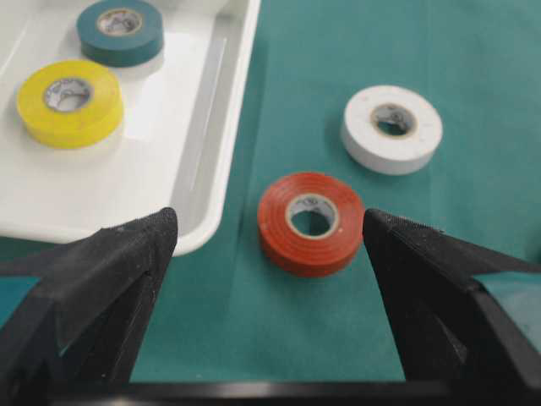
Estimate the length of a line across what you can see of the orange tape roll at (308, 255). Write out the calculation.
Actual size ~ 7.5 cm
Edges: (311, 172), (311, 277)
Size in pixels = 277 - 172 = 105 px
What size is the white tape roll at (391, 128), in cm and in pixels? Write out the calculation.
Actual size ~ 7.4 cm
Edges: (346, 107), (433, 151)
Size in pixels = sqrt((433 - 346)**2 + (151 - 107)**2) = 97 px
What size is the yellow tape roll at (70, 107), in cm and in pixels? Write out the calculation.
Actual size ~ 7.3 cm
Edges: (19, 113), (120, 96)
Size in pixels = sqrt((120 - 19)**2 + (113 - 96)**2) = 102 px
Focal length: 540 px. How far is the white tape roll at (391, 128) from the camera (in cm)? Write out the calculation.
Depth = focal length * actual size / size in pixels = 540 * 7.4 / 97 = 41.2 cm
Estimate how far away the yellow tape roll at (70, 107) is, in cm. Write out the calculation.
Depth = focal length * actual size / size in pixels = 540 * 7.3 / 102 = 38.6 cm
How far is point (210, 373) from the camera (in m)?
0.320
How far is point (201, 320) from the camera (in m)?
0.337
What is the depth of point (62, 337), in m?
0.091
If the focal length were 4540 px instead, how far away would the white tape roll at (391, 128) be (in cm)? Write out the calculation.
Depth = focal length * actual size / size in pixels = 4540 * 7.4 / 97 = 346.4 cm
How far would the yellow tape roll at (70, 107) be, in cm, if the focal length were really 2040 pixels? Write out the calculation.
Depth = focal length * actual size / size in pixels = 2040 * 7.3 / 102 = 146.0 cm
